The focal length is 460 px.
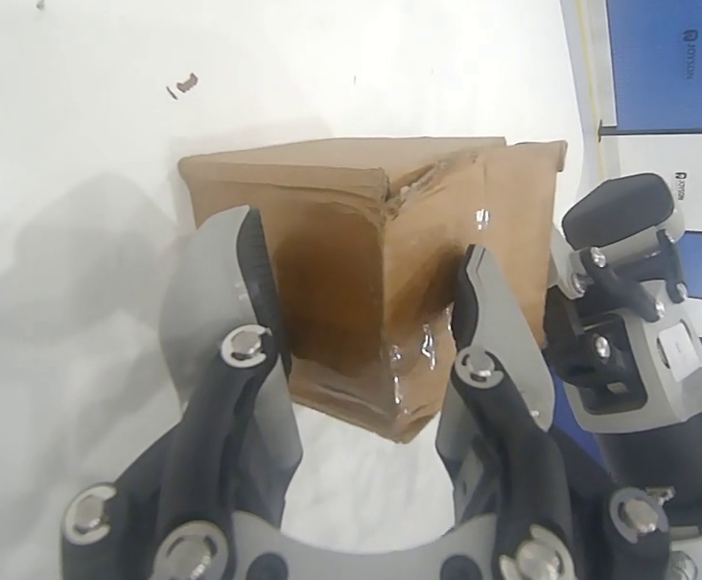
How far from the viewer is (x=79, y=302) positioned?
0.429 ft

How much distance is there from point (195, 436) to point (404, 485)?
0.268 m

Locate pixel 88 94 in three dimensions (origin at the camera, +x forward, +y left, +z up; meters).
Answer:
(0.122, 0.071, 0.053)

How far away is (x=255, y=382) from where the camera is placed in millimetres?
90

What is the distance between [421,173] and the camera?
0.112 m

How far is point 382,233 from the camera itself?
10.6 centimetres

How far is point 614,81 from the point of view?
3.091 meters

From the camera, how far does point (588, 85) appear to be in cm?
317.8

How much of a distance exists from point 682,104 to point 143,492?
3993 mm

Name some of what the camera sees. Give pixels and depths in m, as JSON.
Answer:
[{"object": "brown carton", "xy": [339, 184], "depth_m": 0.109}]

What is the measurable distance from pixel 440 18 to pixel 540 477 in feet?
0.897

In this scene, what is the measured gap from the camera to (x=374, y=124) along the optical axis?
0.749 ft

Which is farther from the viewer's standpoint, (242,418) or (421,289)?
(421,289)

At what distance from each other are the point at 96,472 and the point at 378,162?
125 mm

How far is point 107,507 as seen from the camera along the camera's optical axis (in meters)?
0.073

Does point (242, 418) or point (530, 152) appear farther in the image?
point (530, 152)

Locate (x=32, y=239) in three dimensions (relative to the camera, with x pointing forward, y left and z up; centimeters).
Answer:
(11.8, 8.2, 1.3)
